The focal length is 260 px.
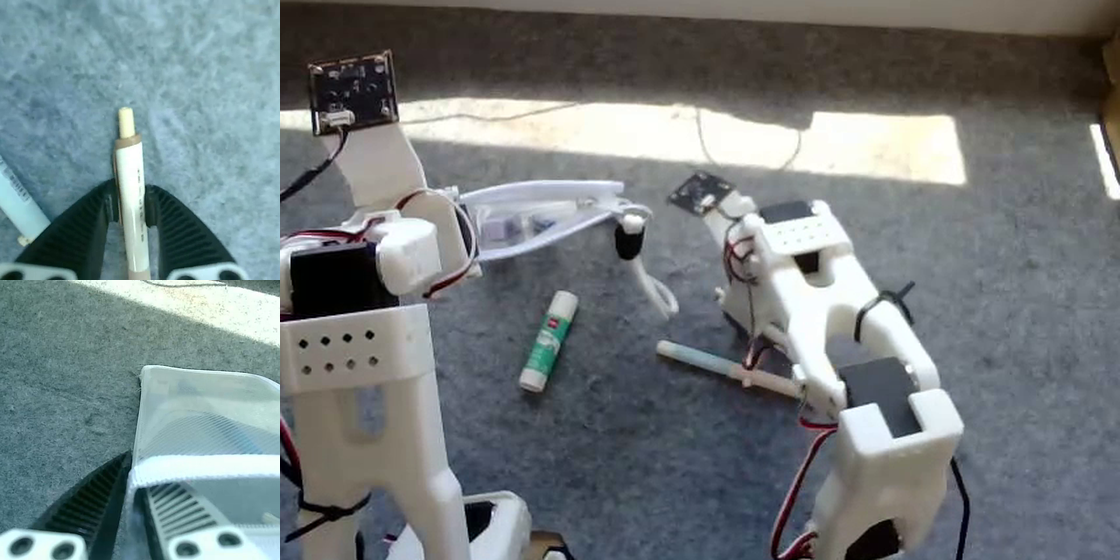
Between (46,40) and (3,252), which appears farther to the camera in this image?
(3,252)

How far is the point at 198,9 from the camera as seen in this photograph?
89 mm

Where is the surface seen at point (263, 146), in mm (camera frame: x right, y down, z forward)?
(50, 3, 107)

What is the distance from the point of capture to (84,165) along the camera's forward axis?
115 mm

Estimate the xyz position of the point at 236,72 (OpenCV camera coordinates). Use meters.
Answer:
(0.036, -0.025, 0.096)

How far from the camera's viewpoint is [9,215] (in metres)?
0.116

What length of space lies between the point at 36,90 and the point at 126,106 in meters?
0.035

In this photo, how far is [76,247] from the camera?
86mm

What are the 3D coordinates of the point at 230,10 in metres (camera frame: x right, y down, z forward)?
(0.031, -0.044, 0.088)

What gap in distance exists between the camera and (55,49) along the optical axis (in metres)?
0.096

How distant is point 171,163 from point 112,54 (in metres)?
0.050

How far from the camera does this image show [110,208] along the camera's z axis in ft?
0.359

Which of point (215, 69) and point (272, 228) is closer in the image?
point (215, 69)

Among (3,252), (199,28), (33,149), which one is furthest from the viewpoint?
(3,252)

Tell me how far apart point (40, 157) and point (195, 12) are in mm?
84

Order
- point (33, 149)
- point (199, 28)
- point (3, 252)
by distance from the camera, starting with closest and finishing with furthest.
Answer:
1. point (199, 28)
2. point (33, 149)
3. point (3, 252)

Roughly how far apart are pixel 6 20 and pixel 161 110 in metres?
0.064

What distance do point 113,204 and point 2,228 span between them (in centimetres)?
6.3

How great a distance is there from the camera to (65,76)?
0.328ft

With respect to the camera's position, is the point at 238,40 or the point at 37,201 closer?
the point at 238,40

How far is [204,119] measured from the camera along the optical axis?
0.342 feet

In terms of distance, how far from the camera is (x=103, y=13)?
0.091m

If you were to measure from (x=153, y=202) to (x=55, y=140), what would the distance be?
0.048 meters
